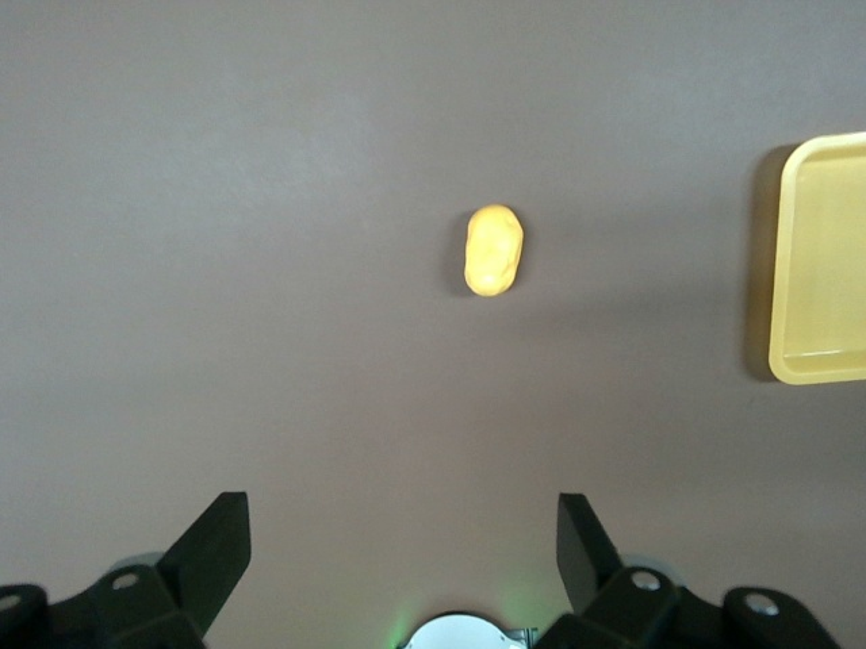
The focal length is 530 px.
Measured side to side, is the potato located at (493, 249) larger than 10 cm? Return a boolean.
False

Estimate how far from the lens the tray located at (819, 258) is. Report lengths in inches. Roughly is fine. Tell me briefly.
The tray located at (819, 258) sits 22 in from the camera.

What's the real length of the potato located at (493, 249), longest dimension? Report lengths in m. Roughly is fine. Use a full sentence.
The physical length of the potato located at (493, 249) comes to roughly 0.09 m.

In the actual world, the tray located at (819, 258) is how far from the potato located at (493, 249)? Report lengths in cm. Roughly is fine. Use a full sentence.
The real-world distance between the tray located at (819, 258) and the potato located at (493, 249) is approximately 36 cm.

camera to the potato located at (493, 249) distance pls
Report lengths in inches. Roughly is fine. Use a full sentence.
In this image, the depth of the potato located at (493, 249) is roughly 20 in.

